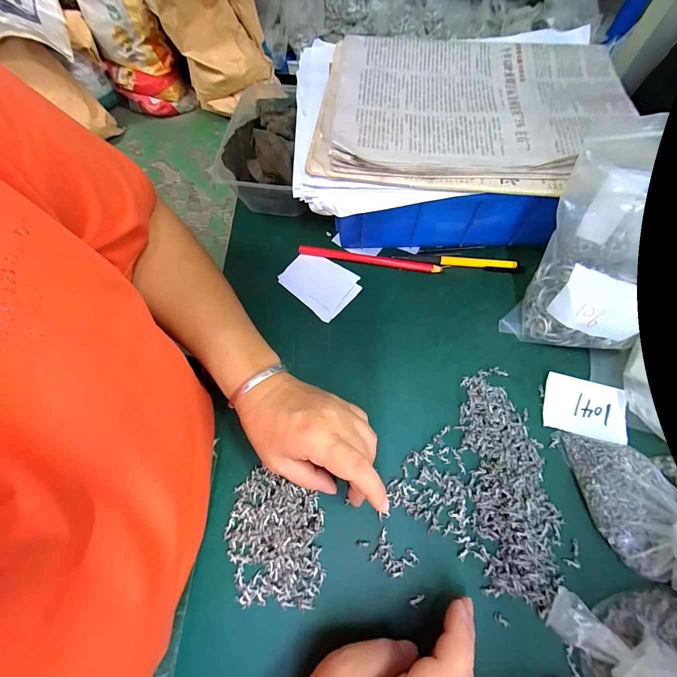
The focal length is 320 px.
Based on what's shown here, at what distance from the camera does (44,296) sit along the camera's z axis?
0.141 m

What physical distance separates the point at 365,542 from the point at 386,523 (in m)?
0.022

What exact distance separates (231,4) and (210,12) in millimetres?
148

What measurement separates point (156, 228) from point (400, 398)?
0.832ft

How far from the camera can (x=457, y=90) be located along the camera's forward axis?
30.6 cm

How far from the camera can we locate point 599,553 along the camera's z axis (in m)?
0.253

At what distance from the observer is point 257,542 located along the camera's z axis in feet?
0.837

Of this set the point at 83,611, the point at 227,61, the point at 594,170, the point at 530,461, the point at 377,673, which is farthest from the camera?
the point at 227,61

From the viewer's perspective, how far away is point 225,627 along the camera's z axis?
0.785ft

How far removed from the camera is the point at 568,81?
0.307m

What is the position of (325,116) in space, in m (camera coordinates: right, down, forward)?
(-0.012, -0.204, 0.293)

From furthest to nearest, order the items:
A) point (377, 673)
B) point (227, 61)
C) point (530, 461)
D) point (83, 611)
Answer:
point (227, 61)
point (530, 461)
point (377, 673)
point (83, 611)

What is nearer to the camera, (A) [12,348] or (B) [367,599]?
(A) [12,348]

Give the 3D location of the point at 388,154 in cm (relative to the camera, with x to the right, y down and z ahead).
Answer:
(4.4, -15.9, 27.6)

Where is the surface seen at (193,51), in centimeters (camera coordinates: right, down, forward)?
(-60.7, -120.5, 133.5)

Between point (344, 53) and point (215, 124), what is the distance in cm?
155.0

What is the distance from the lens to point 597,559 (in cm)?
25.1

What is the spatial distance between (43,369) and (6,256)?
0.049 meters

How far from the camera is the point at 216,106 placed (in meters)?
1.515

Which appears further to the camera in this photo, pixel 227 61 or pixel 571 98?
pixel 227 61

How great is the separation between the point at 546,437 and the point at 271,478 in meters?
0.245

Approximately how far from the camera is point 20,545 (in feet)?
0.429
